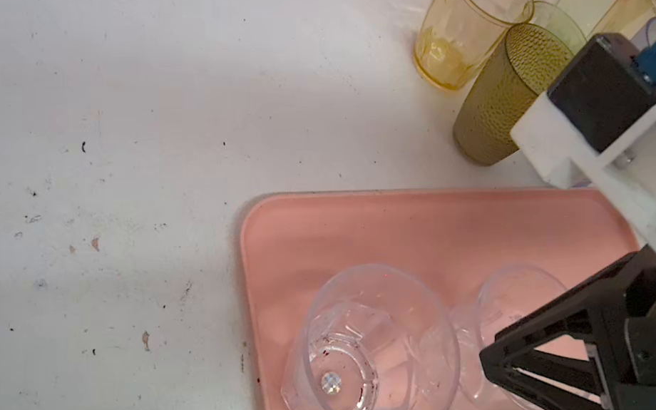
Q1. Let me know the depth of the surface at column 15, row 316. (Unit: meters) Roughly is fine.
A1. 0.27 meters.

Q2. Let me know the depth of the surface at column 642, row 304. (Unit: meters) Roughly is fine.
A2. 0.17 meters.

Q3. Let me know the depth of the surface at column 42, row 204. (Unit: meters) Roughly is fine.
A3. 0.30 meters.

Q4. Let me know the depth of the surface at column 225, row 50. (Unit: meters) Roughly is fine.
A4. 0.40 meters.

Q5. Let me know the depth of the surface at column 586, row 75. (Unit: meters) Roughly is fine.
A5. 0.16 meters.

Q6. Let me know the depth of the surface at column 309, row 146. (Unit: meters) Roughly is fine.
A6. 0.38 meters.

